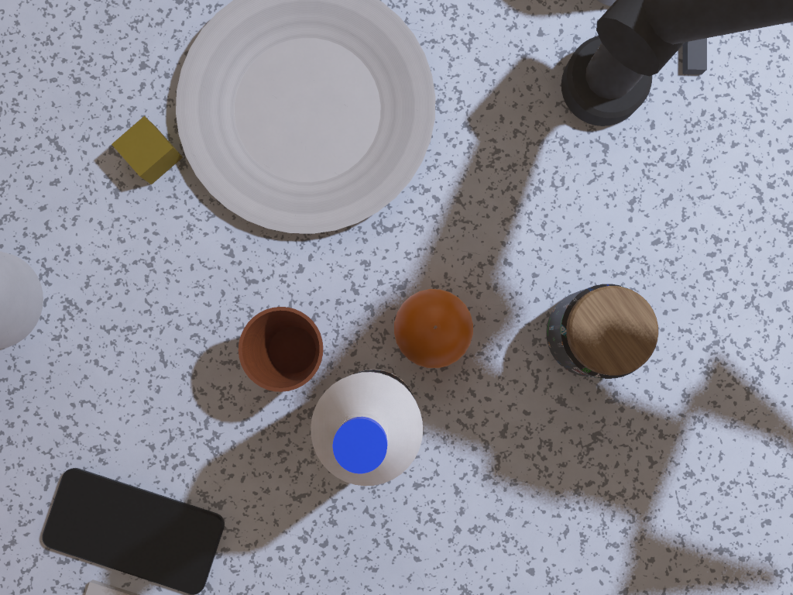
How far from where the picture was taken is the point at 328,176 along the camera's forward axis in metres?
0.803

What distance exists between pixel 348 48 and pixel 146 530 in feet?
1.513

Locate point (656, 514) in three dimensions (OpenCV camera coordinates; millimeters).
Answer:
(228, 190, 788)

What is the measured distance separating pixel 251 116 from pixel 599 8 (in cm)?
33.0

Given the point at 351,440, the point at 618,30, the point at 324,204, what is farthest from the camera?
the point at 324,204

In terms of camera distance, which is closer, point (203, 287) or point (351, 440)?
point (351, 440)

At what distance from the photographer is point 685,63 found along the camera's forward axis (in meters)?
0.805

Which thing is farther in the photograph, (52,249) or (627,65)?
(52,249)

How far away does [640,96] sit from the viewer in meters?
0.777

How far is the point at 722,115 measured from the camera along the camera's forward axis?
81.1cm

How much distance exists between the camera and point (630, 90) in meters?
0.775

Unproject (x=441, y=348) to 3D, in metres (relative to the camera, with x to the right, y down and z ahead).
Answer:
(0.037, 0.042, 0.739)

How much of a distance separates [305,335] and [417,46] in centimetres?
27.4

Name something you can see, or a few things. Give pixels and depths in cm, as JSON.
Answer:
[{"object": "block", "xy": [695, 57], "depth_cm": 80.0}, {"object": "jar", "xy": [602, 331], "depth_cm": 70.1}]

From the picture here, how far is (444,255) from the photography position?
80.3 cm

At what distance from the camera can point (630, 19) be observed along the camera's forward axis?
2.026 ft

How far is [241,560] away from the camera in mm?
785

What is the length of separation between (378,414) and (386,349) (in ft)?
0.801
